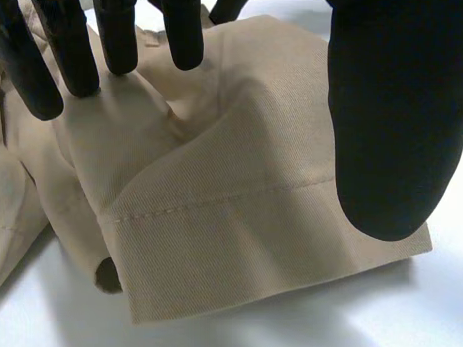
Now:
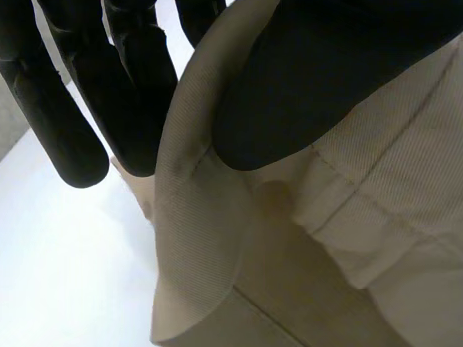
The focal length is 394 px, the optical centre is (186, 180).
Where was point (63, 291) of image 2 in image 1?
out of view
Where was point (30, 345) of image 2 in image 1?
out of view
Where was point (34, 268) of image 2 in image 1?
out of view
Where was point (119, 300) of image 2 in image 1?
out of view
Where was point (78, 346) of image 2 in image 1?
out of view
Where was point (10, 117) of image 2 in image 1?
out of view
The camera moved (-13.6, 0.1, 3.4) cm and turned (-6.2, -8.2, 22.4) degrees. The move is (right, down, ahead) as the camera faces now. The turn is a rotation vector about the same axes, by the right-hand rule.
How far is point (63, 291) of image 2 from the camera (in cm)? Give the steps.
In image 1: out of view, so can't triangulate
Estimated depth ≈ 33.2 cm
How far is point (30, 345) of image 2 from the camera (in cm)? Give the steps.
In image 1: out of view, so can't triangulate
Estimated depth ≈ 31.7 cm
